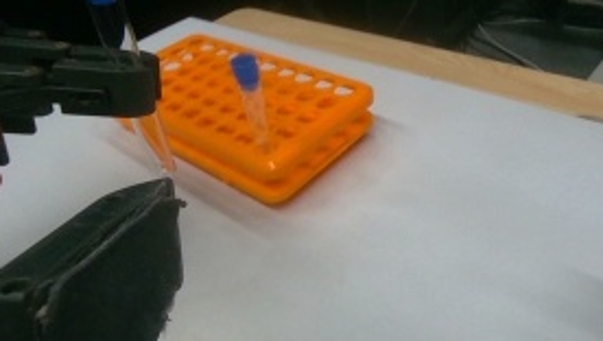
When you look at this picture and think about how far things are from the camera, which would you say is nearer, the point at column 184, row 75 or the point at column 339, row 38? the point at column 184, row 75
what's the real distance the point at column 453, row 12 to the point at column 339, row 38 129.8 cm
At what distance from the camera does the point at column 186, row 302 appear? 31.0 cm
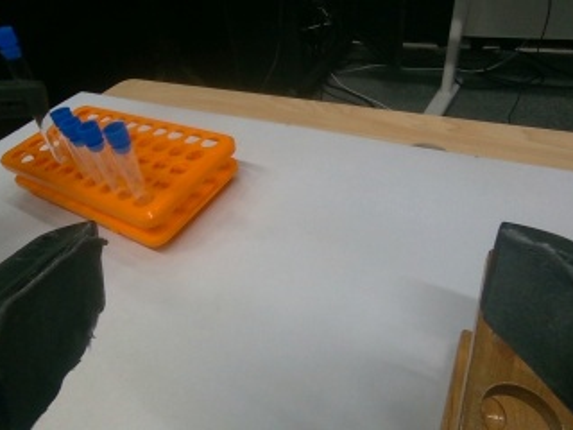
When you look at this picture and think about how far things are from the camera, which would you say is nearer, the point at column 419, row 210 or the point at column 530, row 282? the point at column 530, row 282
what's the real distance the point at column 147, row 404 to the point at column 113, row 33 151.7 cm
At what distance from the camera does the point at column 224, row 129 appear? 46.9 cm
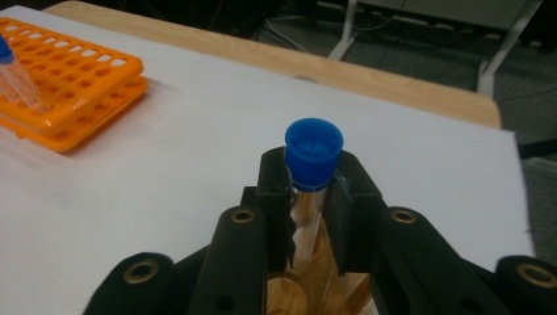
When you look at this picture and think about how far things are from the camera, which would you say is nearer, the point at column 520, row 74 or the point at column 384, row 95? the point at column 384, row 95
what's the real distance the point at column 242, row 189 to the point at column 384, row 95 24.2 cm
At what distance from the camera does the point at column 359, row 53 appear? 161.8 cm
